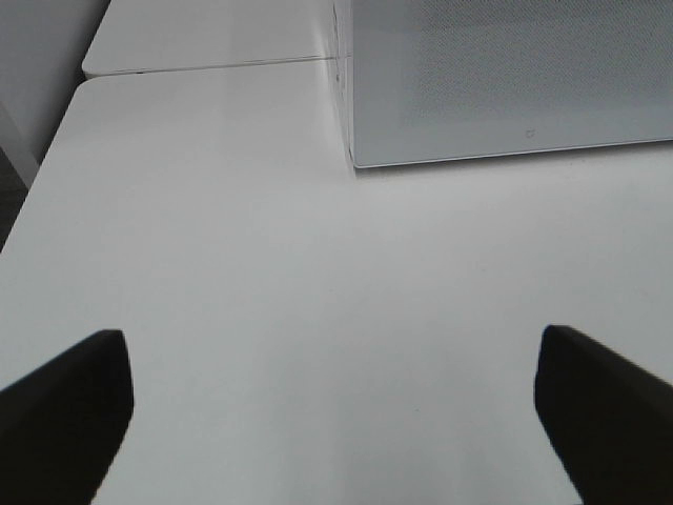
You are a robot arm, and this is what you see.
how far is point (430, 173) from point (26, 343) in real life
Roughly is fine.
roughly 0.39 m
Which is nearer in depth, point (263, 307) or point (249, 170)?
Point (263, 307), it seems.
Distance from point (249, 170) to point (402, 62)? Roughly is fine.
Straight line: 0.20 m.
How much distance separates the camera from point (26, 343)? Roughly is fine.
Depth: 0.43 m.
Give me the range from the camera to point (110, 22). Roughly is fine.
Estimated at 0.80 m.
